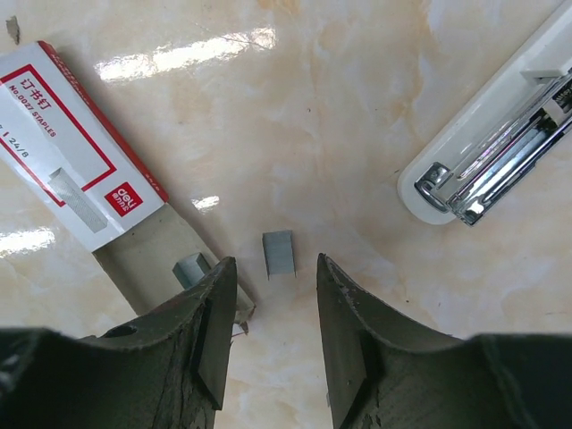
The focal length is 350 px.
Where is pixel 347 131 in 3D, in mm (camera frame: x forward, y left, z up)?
(141, -25, 34)

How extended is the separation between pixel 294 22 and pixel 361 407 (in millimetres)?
123

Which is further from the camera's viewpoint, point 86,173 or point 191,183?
point 191,183

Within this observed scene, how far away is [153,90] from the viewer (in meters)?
0.134

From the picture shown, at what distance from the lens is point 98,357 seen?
4.0cm

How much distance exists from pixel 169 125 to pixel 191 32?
0.115ft

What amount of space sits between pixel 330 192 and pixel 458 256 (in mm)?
69

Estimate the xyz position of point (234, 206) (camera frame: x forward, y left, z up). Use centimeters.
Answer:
(15.1, 2.2, 0.5)

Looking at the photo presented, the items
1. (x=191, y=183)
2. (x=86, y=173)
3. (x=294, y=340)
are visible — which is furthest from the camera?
(x=294, y=340)

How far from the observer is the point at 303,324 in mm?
174

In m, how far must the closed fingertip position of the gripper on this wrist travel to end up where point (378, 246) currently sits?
0.047

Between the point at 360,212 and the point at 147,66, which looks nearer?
the point at 147,66

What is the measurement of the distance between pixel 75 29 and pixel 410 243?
15.9 cm

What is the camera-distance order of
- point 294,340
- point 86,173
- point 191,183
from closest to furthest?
point 86,173 < point 191,183 < point 294,340

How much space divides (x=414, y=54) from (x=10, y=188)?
0.567 ft

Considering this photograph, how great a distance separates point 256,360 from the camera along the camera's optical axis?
182 millimetres

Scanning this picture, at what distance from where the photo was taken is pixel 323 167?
14.6cm

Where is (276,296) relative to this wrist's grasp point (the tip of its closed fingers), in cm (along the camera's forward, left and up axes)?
(1.9, 0.1, -1.8)

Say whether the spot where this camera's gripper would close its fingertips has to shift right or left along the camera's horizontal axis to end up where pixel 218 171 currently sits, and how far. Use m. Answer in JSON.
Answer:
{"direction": "left", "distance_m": 0.024}

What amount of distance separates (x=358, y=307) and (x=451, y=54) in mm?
103

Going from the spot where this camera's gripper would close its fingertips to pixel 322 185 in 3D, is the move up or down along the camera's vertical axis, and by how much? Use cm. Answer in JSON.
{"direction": "up", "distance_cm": 3.4}

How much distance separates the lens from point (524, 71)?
123 millimetres

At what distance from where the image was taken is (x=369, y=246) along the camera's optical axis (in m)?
0.159

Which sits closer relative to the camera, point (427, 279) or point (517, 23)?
point (517, 23)

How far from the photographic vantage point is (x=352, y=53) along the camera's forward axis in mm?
130

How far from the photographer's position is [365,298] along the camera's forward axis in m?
0.099

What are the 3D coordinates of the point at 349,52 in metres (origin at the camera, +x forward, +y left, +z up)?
(0.130, -0.024, 0.062)
